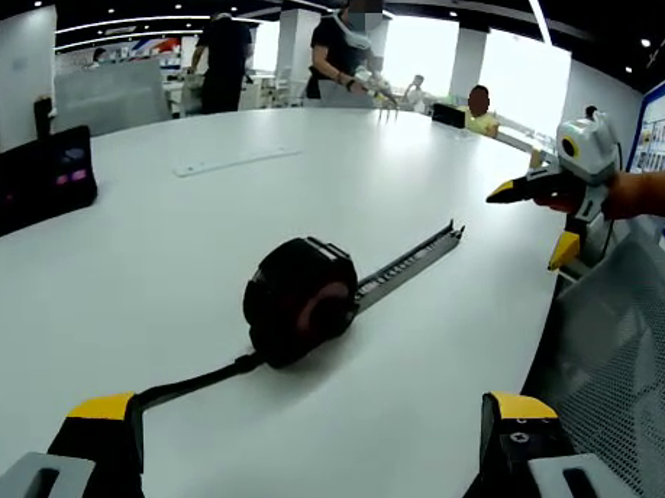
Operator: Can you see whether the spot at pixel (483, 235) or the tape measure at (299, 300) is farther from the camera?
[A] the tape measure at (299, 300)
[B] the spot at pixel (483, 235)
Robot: B
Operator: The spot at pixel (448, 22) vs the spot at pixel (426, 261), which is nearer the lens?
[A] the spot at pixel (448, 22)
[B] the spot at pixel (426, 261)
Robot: B
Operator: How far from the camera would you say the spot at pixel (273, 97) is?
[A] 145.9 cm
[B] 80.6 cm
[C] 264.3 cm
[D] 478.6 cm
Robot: D
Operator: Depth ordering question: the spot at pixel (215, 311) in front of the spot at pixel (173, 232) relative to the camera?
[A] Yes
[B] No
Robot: A
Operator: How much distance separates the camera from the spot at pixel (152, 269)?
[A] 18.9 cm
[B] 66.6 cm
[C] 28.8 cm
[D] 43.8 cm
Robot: C
